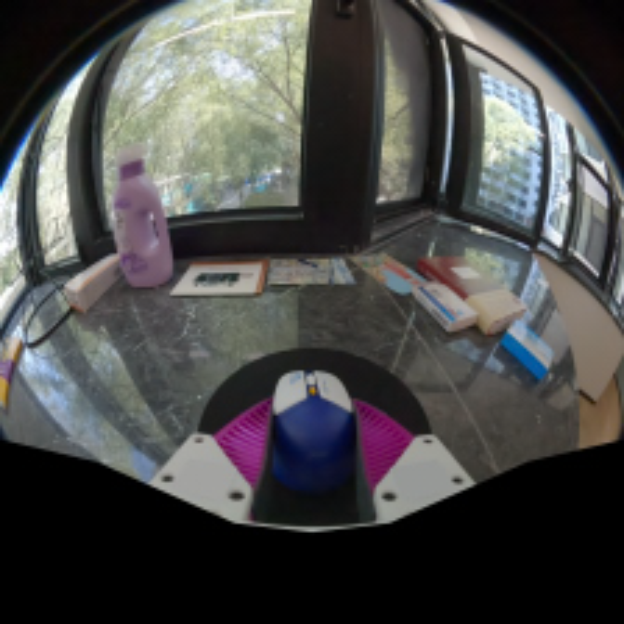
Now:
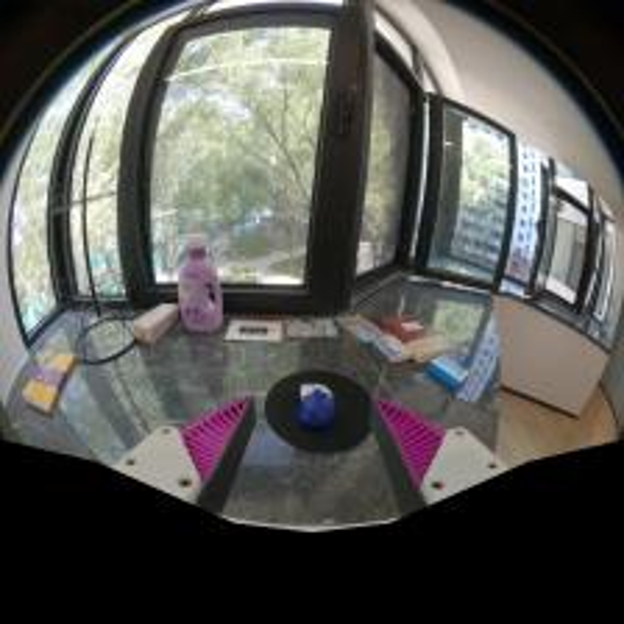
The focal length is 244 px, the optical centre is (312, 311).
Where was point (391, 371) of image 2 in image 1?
[448, 349]
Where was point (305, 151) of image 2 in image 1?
[294, 42]
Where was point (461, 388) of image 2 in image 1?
[546, 378]
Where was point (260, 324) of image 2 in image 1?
[230, 269]
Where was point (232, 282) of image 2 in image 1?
[192, 212]
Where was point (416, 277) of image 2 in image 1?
[448, 218]
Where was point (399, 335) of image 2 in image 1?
[453, 286]
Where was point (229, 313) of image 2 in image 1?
[189, 257]
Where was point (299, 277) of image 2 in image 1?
[292, 197]
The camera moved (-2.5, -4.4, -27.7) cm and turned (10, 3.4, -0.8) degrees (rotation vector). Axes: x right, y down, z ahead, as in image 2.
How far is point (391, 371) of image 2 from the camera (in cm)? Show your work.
In image 1: (448, 349)
Lens distortion: too large to triangulate
Depth by eye ≈ 56.7 cm
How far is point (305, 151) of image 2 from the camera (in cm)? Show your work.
In image 1: (294, 42)
Lens distortion: too large to triangulate
Depth by eye ≈ 60.3 cm
